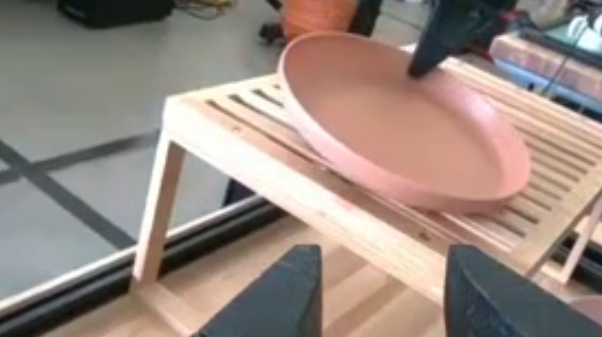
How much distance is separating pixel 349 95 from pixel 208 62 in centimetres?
307.8

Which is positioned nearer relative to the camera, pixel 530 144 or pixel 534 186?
pixel 534 186

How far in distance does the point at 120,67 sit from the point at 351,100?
2.839m

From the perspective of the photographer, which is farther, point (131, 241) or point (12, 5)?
point (12, 5)

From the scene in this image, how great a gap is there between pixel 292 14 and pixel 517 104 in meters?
3.115

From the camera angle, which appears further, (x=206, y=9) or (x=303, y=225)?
(x=206, y=9)

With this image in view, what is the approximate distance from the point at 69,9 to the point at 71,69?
2.096ft

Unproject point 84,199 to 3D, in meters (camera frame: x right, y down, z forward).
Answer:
(-0.663, 0.094, 2.227)

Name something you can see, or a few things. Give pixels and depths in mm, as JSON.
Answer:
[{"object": "slats", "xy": [552, 135], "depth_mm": 626}]

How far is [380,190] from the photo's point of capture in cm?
41.8

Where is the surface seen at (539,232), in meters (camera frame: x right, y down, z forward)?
(0.151, 0.040, 0.447)

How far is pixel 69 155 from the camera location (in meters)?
2.429

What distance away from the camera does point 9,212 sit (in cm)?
206.3

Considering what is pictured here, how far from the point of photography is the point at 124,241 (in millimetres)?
2077

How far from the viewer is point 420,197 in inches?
16.12

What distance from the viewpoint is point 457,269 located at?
9.6 cm

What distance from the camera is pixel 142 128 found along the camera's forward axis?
2.732m

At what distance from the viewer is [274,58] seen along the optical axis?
3.842m
